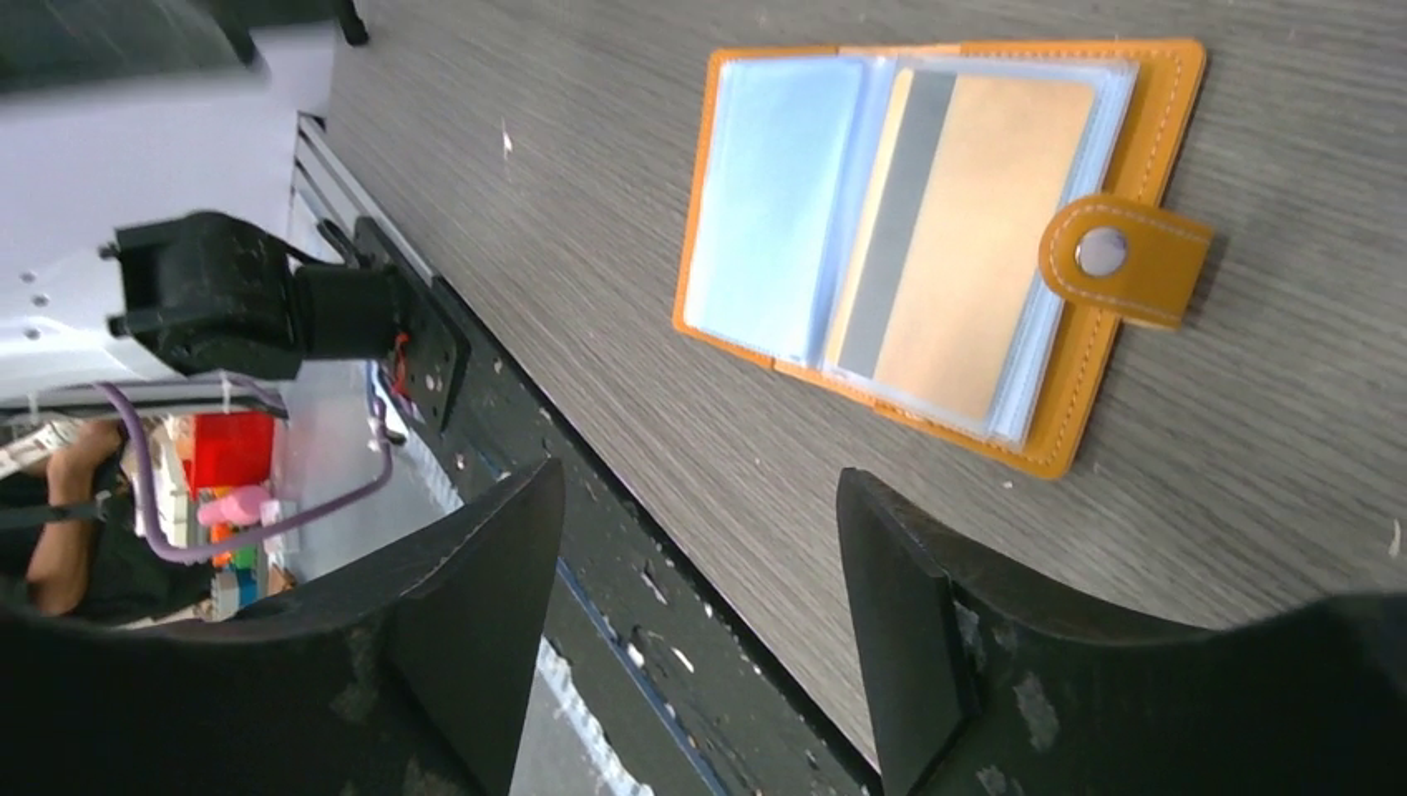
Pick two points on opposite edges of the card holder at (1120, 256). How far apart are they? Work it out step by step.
True size: about 10.7 cm
Opposite edges: (940, 45), (943, 438)
Size in the image = sqrt((943 - 940)^2 + (438 - 45)^2) = 393 px
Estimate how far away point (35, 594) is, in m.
1.247
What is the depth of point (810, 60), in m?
0.223
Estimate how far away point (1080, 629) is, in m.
0.065
